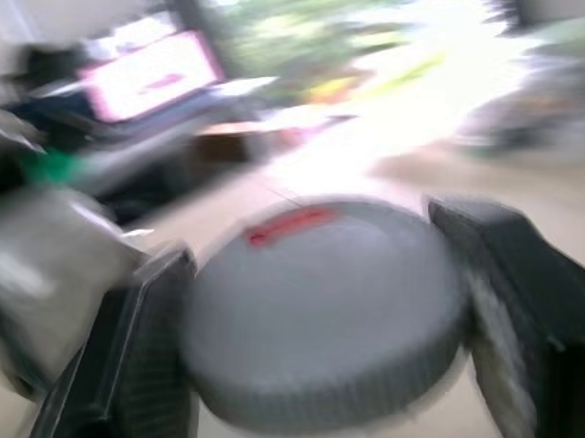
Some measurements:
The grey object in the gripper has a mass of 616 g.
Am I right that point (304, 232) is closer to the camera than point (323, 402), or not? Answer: no
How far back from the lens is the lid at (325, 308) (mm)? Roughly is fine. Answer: 84mm
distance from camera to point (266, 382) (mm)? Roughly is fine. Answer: 75mm
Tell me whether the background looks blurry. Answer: Yes, the background looks blurry.
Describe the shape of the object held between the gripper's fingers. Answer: Round and disc-like
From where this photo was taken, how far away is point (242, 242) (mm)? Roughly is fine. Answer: 104mm
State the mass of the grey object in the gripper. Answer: The grey object in the gripper has a mass of 616 g.
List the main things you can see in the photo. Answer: A grey round object with a red mark held between dark gripper fingers, a lit screen, and a blurry room with bright greenery behind.
